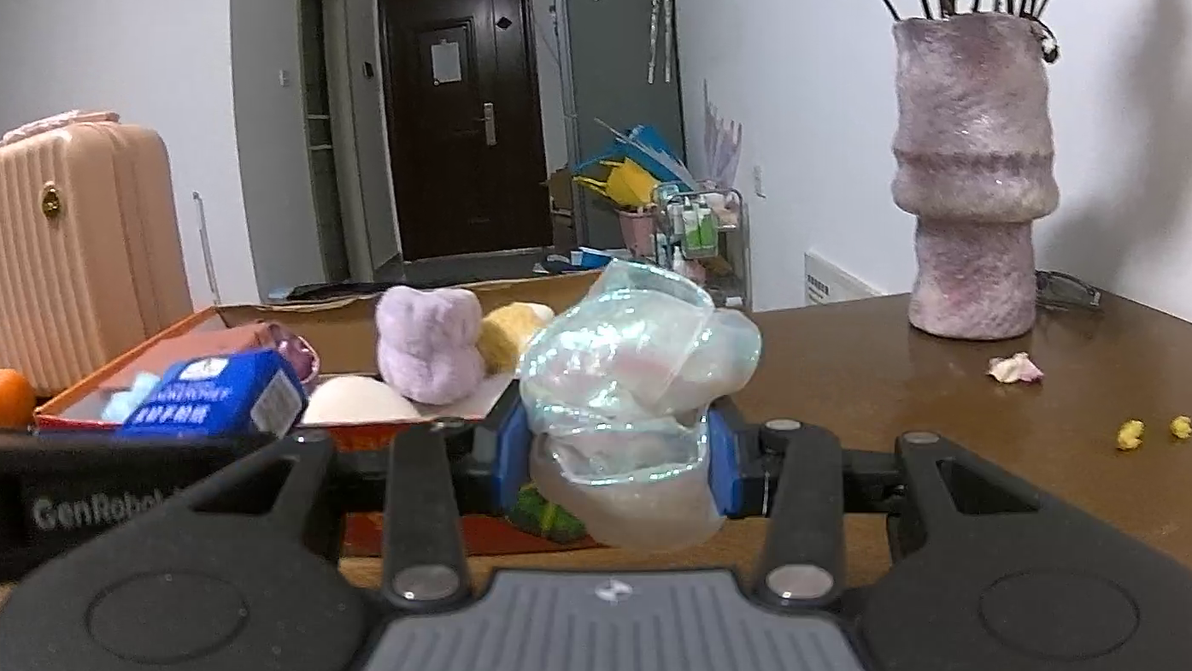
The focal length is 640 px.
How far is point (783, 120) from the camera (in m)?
1.565
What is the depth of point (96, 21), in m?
2.188
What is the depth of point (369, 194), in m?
4.176
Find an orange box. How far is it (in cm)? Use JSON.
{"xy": [341, 329], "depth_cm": 45.4}
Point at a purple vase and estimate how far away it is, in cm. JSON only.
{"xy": [972, 144], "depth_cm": 39.1}
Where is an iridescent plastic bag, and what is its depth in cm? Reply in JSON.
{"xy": [621, 379], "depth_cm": 12.5}
